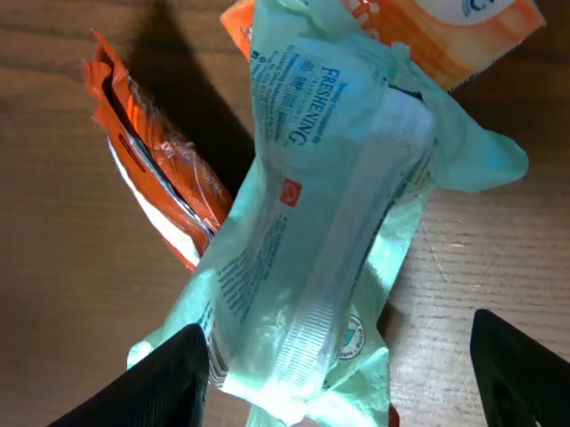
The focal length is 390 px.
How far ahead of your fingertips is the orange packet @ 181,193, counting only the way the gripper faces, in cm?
About 4.8 cm along the axis.
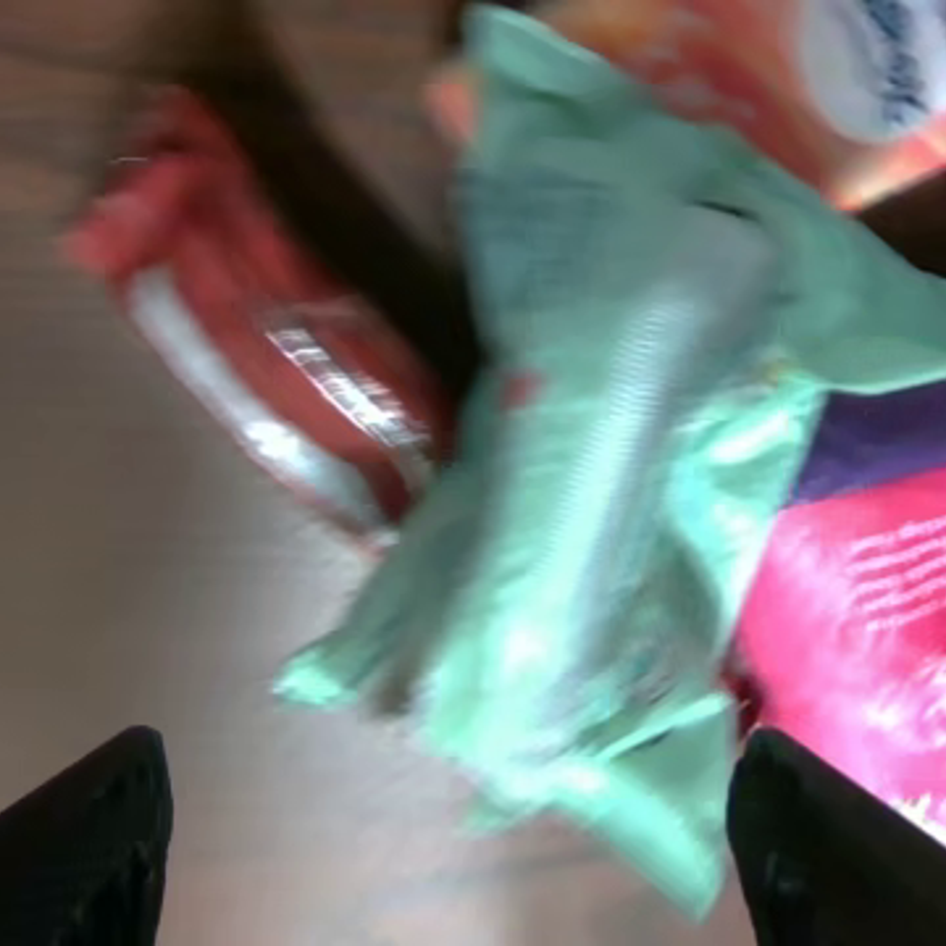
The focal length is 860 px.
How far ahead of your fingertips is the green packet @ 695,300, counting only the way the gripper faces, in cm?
About 3.1 cm along the axis.
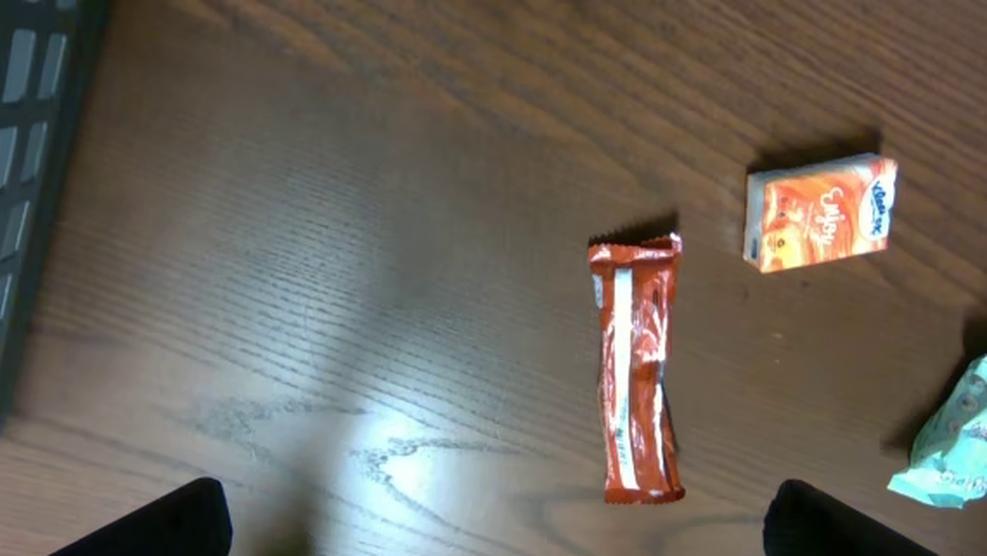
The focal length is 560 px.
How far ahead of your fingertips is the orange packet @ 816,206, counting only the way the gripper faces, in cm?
About 22.1 cm along the axis.
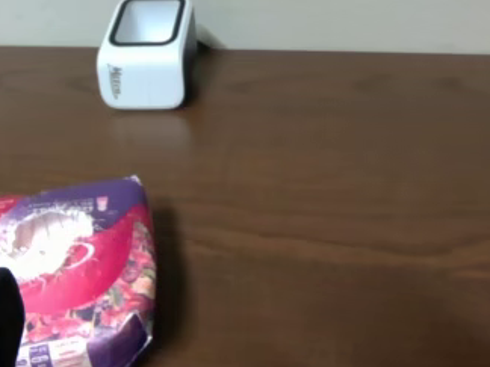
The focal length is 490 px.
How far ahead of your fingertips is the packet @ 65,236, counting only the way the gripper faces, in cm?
About 14.2 cm along the axis.
